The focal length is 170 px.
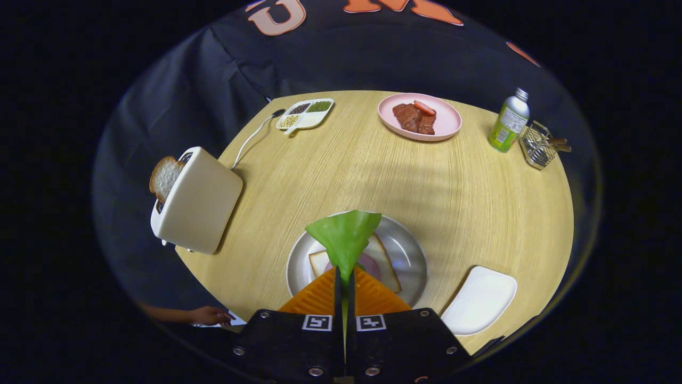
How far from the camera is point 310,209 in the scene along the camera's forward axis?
1.005 ft

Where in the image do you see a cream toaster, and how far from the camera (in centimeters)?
[196,202], 23.9 centimeters

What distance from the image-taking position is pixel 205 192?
0.26 m

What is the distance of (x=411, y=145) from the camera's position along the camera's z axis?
32.1 cm

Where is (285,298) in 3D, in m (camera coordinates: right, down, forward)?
(-0.102, 0.193, 0.238)

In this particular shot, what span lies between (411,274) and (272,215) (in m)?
0.27

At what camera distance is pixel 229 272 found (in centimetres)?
28.1

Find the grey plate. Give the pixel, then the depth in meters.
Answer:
(411, 256), 0.215 meters

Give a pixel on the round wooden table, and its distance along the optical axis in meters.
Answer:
(341, 170), 0.331 meters

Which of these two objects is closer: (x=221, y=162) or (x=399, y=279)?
(x=399, y=279)

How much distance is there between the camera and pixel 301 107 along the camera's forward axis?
1.542ft

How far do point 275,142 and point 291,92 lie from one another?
24.06 inches

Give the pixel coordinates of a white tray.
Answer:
(480, 300)

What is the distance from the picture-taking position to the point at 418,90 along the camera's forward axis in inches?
17.41

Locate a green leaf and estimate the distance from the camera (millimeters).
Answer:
(344, 237), 143 millimeters

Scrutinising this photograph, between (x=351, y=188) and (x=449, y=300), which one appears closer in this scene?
(x=449, y=300)

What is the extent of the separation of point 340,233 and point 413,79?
0.60m

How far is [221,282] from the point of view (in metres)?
0.27

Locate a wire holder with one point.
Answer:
[539,145]

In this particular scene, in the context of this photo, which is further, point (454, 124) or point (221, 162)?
point (221, 162)

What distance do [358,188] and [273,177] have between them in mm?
197

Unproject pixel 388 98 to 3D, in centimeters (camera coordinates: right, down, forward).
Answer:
(11.2, -30.0, 37.4)

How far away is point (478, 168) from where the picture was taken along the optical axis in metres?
0.26
